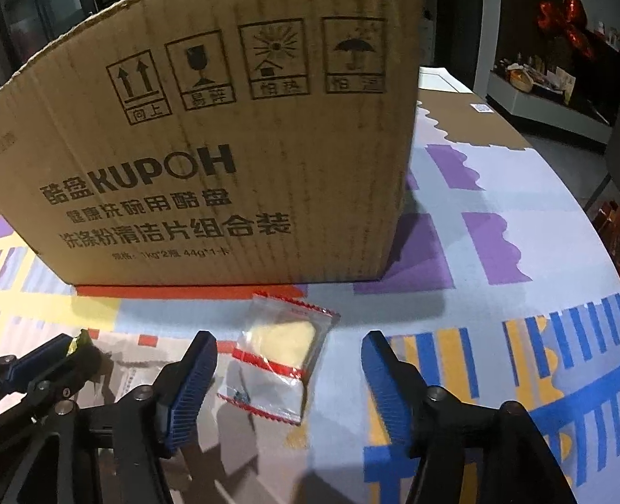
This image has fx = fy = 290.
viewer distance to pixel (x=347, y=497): 3.7 inches
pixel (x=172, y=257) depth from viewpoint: 5.4 inches
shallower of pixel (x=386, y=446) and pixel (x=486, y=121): pixel (x=386, y=446)
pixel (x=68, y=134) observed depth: 2.9 inches
